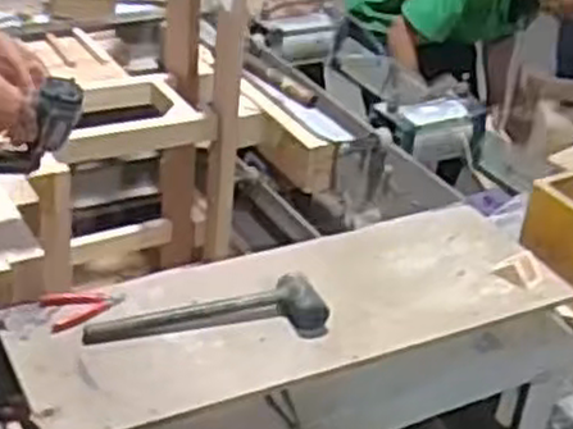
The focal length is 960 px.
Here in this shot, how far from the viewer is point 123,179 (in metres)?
2.415

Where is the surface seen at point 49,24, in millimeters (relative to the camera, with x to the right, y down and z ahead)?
(-515, -412, 2052)

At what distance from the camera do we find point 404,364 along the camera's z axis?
135.1 cm

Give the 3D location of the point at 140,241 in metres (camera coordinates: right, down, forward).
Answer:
(-0.332, 0.061, 2.158)

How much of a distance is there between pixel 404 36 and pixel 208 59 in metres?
0.507

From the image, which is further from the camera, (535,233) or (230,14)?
(230,14)

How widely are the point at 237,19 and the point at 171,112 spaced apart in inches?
9.54

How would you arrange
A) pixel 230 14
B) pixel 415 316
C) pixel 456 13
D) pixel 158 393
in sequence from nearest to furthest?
pixel 158 393 < pixel 415 316 < pixel 230 14 < pixel 456 13

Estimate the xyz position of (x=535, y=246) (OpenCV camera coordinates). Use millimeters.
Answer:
(383, 49, 1499)

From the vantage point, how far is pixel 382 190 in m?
1.836

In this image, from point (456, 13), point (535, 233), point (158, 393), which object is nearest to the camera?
point (158, 393)

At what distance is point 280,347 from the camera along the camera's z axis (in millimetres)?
1262

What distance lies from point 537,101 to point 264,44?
751mm

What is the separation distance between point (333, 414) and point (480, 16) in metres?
1.111

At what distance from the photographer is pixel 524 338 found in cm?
147.2

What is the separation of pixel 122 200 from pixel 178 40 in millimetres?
677

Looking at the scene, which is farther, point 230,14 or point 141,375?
point 230,14

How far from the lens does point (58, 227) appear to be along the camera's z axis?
156.6 centimetres

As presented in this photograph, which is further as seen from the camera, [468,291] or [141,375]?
[468,291]

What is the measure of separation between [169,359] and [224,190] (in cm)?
64.7

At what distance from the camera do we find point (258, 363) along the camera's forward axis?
1242 mm

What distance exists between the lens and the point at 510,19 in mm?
2174

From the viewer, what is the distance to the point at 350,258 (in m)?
1.470
